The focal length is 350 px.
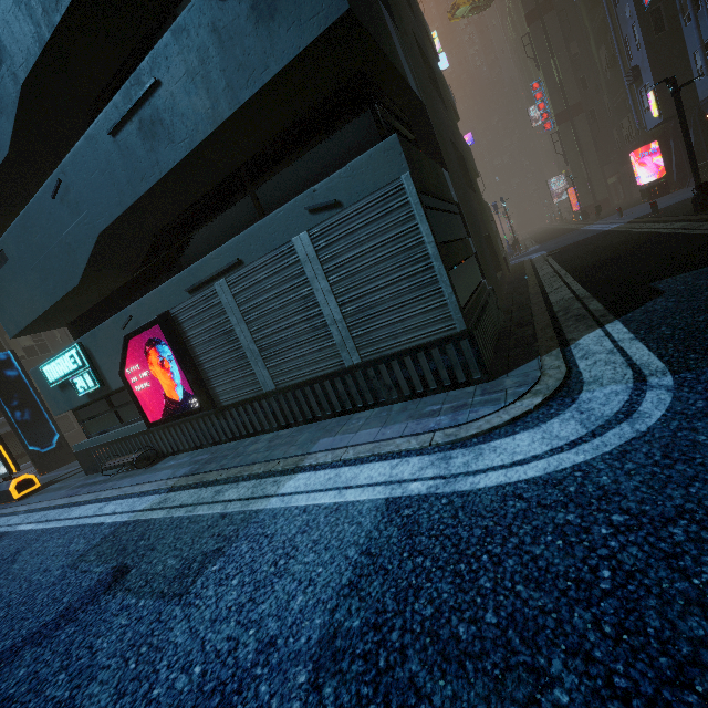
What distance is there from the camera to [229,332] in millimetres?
6605

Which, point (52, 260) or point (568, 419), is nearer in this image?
point (568, 419)

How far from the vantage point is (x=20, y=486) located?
11.5 metres

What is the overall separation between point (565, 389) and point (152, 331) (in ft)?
25.1

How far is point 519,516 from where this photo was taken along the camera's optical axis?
2.52m

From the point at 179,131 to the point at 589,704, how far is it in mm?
7629

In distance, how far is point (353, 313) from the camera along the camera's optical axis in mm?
5457

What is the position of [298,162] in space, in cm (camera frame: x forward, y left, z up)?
(651, 103, 353)

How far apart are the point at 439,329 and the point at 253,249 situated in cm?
331

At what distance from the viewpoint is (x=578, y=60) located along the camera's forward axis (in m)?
32.8

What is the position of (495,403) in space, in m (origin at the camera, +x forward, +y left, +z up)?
(4.25, -1.69, -0.59)

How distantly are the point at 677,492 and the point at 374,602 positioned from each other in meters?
2.02

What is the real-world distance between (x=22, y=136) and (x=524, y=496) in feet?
36.8

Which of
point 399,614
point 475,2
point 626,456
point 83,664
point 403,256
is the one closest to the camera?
point 399,614

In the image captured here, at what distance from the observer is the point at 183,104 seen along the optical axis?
5.57 m

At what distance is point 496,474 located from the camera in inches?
121

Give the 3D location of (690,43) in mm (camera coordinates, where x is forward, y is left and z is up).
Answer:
(17469, -16623, 15312)

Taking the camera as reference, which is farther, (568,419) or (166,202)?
(166,202)

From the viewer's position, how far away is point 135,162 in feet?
20.7

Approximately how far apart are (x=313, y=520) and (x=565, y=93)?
4358 centimetres

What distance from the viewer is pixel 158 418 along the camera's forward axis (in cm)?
845

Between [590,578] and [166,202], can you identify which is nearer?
[590,578]

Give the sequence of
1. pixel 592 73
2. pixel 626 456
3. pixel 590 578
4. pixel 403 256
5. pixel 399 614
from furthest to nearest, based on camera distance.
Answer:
pixel 592 73 → pixel 403 256 → pixel 626 456 → pixel 399 614 → pixel 590 578
